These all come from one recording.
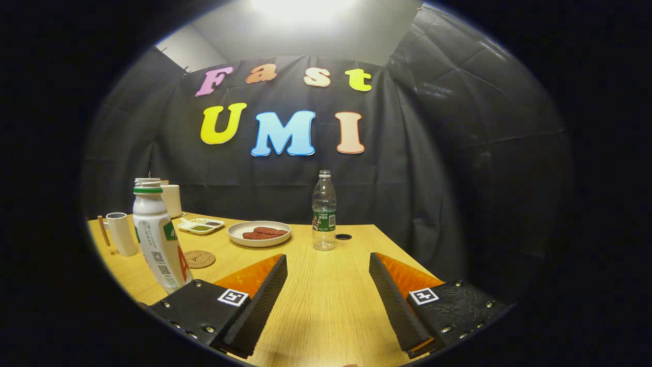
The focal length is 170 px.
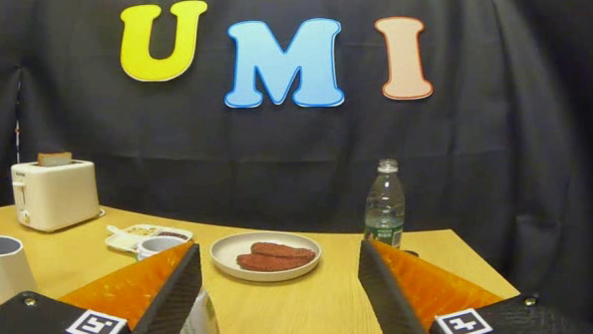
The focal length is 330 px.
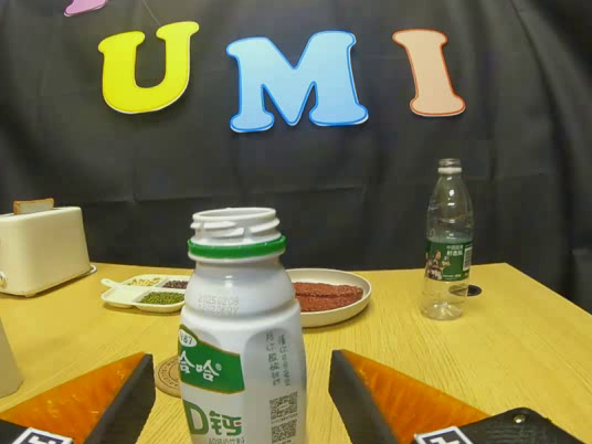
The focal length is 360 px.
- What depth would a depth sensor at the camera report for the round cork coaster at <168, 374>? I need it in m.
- Approximately 0.309 meters.
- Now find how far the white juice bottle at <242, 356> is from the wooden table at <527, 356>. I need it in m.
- Approximately 0.343 meters.
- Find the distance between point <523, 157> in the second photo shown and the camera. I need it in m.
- Approximately 0.783 meters.
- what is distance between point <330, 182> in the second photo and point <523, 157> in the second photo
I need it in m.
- Approximately 0.584 meters.
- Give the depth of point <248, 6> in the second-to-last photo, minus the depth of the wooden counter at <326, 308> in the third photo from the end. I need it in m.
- 0.733 meters.
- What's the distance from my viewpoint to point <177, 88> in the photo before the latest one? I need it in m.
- Approximately 0.934 meters.
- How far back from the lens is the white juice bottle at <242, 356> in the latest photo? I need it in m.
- Approximately 0.127 meters.
